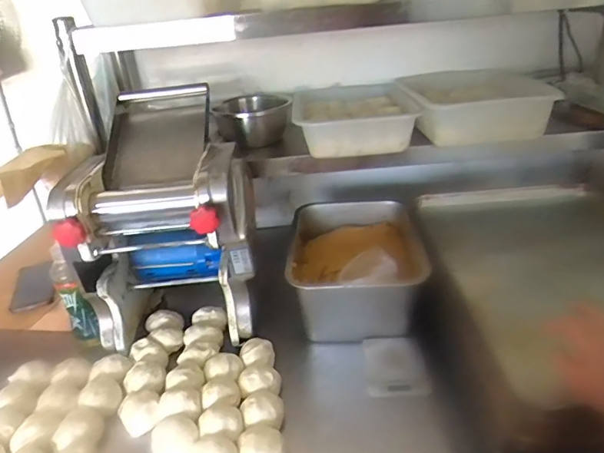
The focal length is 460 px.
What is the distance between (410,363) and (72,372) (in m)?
0.607

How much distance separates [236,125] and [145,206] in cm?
35.1

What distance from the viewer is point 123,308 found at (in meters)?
0.865

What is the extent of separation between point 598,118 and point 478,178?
1.173 ft

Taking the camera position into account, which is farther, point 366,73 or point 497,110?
point 366,73

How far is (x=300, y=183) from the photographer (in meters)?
1.288

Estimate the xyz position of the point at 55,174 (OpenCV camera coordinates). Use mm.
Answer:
(-424, -89, 789)

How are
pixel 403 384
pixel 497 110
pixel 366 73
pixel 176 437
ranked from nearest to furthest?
1. pixel 176 437
2. pixel 403 384
3. pixel 497 110
4. pixel 366 73

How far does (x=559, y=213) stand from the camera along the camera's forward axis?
3.605ft

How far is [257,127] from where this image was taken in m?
1.047

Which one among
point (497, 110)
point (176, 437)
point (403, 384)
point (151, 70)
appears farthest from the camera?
point (151, 70)

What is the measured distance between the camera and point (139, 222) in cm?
78.1

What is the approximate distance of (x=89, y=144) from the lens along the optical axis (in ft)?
3.004

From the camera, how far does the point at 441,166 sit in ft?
3.763

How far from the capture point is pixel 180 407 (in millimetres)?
728

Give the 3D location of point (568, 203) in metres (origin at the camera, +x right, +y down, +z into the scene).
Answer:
(0.622, -0.055, 1.071)

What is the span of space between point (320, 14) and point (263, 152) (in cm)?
34.5

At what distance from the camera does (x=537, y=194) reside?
107.8 cm

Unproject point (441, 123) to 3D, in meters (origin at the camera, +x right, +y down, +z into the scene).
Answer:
(0.295, -0.219, 0.969)

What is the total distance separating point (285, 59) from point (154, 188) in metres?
0.632

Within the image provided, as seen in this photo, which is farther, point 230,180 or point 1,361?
point 1,361

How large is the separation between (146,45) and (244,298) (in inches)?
26.27

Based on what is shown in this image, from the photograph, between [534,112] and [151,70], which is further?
[151,70]
